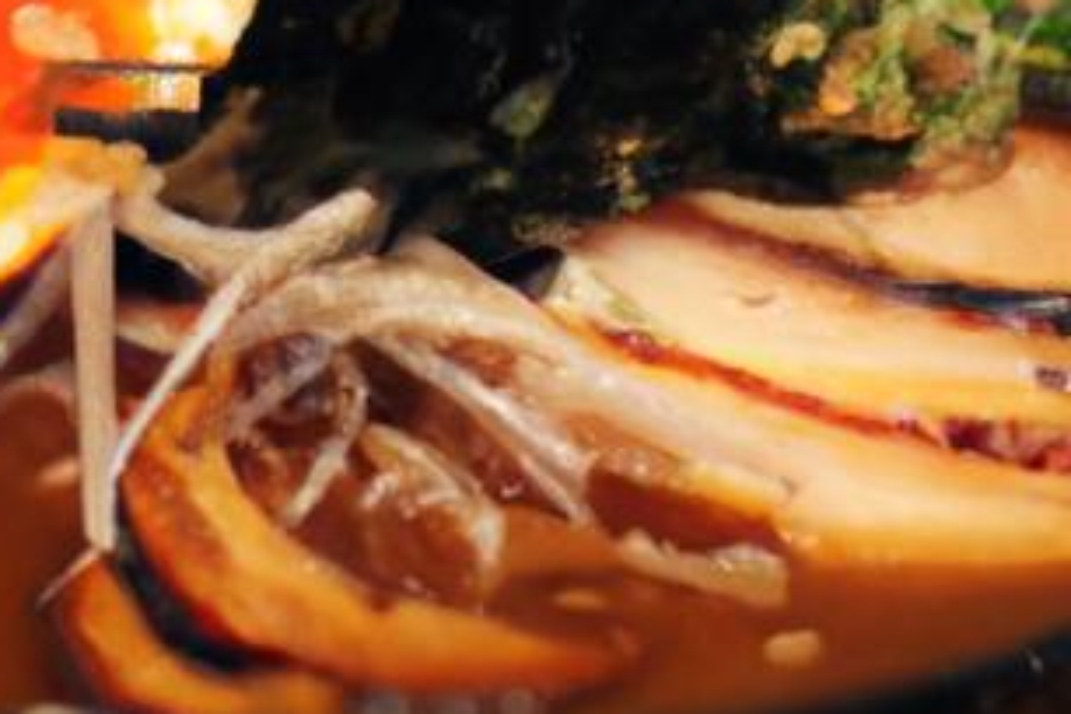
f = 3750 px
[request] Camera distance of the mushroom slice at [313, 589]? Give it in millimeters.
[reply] 247 millimeters
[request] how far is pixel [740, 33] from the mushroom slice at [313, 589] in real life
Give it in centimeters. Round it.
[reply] 6 centimeters
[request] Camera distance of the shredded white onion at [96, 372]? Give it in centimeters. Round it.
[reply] 26 centimeters
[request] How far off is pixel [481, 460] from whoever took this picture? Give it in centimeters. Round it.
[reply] 26 centimeters
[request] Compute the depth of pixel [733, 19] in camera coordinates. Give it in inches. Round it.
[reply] 11 inches
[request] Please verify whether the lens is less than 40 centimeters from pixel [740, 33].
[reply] yes
